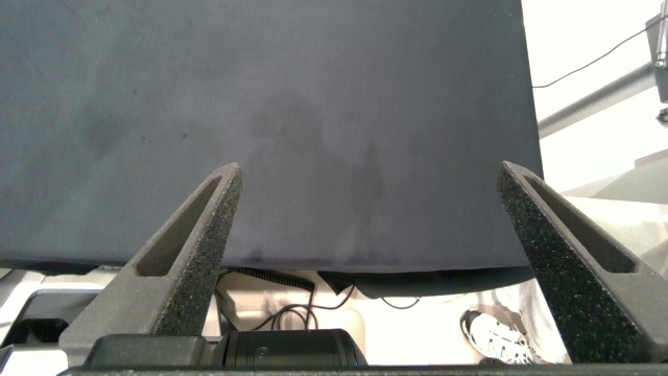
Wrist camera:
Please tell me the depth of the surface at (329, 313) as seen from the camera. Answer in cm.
Looking through the camera, the surface at (329, 313) is about 103.9 centimeters away.

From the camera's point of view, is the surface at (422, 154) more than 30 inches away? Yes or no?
No

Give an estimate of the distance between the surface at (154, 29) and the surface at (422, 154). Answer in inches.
The estimated distance from the surface at (422, 154) to the surface at (154, 29) is 11.0 inches.

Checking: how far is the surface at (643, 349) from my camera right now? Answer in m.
Along the camera's viewing axis, the surface at (643, 349) is 0.064 meters out.

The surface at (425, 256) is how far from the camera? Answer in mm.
Looking through the camera, the surface at (425, 256) is about 320 millimeters away.

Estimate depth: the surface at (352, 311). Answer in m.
From where the picture was taken, the surface at (352, 311) is about 1.056 meters away.

